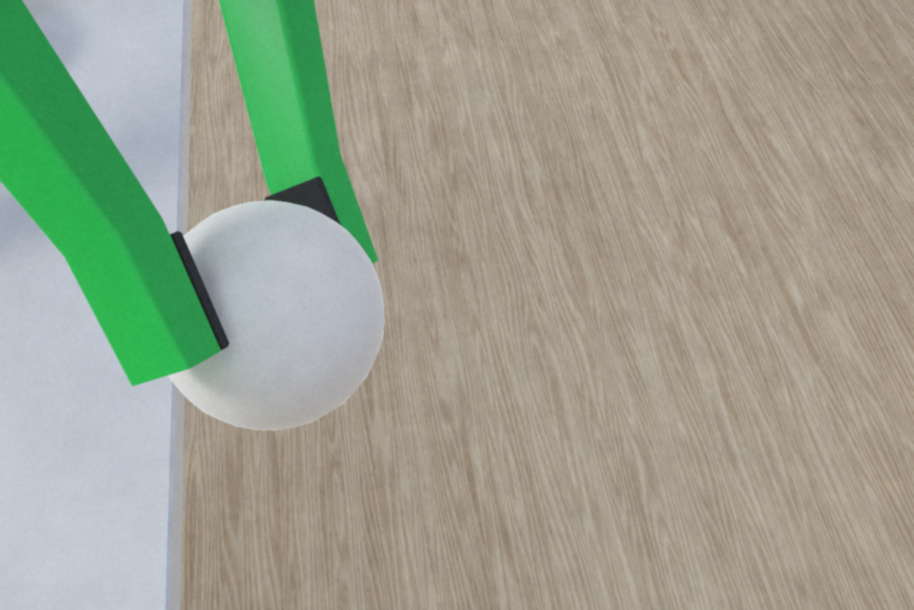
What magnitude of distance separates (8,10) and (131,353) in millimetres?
55

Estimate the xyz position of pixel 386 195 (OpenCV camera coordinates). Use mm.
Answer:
(-133, -205, 2004)

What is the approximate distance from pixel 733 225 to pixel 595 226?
25.9 cm

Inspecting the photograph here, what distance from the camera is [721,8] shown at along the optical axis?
2445 mm

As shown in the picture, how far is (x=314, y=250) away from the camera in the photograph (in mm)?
185

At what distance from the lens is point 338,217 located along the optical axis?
0.215 meters

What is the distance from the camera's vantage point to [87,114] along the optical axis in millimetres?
162

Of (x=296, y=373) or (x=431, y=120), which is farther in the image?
(x=431, y=120)

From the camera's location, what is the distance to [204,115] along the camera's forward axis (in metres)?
2.140

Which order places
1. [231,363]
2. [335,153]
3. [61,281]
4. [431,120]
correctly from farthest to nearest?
[431,120]
[61,281]
[335,153]
[231,363]

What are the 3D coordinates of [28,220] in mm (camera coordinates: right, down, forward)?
(-262, -51, 650)

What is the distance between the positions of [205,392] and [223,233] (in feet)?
0.091

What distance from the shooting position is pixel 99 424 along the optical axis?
55.5 centimetres

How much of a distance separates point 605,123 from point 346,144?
0.526m

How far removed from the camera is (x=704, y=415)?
169.6 centimetres

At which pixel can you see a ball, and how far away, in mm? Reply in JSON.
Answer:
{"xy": [283, 315], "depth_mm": 179}

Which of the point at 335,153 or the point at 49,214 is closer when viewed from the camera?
the point at 49,214

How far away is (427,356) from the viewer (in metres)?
1.756
